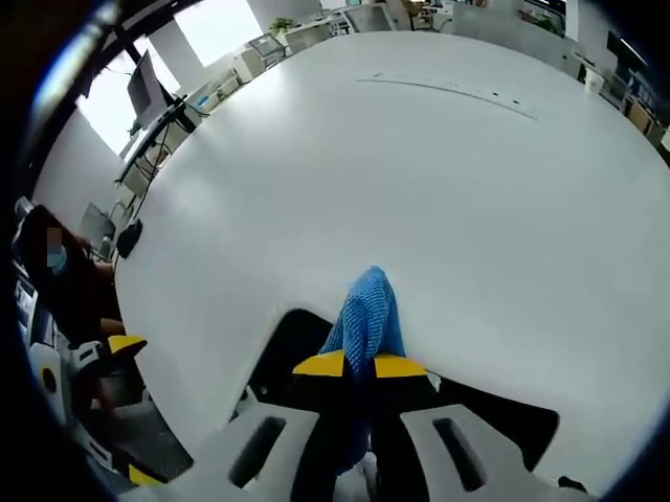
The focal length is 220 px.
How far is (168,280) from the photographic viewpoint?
0.698 feet

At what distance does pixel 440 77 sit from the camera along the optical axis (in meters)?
0.258

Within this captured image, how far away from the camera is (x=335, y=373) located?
0.259ft

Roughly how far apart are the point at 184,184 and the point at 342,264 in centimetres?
34.5

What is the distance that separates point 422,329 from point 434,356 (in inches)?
0.78

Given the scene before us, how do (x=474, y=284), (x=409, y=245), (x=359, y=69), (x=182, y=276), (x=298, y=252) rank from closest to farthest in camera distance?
(x=474, y=284)
(x=409, y=245)
(x=298, y=252)
(x=182, y=276)
(x=359, y=69)

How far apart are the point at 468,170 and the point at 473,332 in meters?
0.141

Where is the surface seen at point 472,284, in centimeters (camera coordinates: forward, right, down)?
(13.4, 8.7, 2.2)

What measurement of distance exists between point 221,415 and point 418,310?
0.628 feet

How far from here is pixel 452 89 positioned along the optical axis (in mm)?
236

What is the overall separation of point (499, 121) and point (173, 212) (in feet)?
1.631

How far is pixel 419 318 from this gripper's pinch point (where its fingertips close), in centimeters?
3.9

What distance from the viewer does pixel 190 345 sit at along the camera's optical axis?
0.550 ft

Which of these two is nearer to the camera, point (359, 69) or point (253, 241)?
point (253, 241)

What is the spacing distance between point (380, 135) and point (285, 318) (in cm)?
20.6

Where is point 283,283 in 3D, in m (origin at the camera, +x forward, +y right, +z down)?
(0.169, -0.050, 0.024)

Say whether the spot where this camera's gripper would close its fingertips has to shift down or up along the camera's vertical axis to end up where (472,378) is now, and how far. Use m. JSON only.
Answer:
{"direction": "down", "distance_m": 0.024}

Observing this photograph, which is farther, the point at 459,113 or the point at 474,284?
the point at 459,113

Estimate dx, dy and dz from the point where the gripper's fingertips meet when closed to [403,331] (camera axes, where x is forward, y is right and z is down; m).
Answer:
(0.006, 0.025, -0.005)

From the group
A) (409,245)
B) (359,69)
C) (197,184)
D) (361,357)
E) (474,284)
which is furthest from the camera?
(359,69)

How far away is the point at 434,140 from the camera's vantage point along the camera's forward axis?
0.196 meters

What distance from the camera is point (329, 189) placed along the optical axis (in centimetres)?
19.7

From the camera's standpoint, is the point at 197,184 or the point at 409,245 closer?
the point at 409,245

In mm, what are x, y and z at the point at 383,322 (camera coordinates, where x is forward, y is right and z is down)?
(101, 18, 33)

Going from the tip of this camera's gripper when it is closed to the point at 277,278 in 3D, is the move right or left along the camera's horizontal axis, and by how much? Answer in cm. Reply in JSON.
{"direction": "left", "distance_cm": 6.7}

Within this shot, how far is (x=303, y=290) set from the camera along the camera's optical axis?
6.41 inches

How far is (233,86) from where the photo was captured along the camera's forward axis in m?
2.525
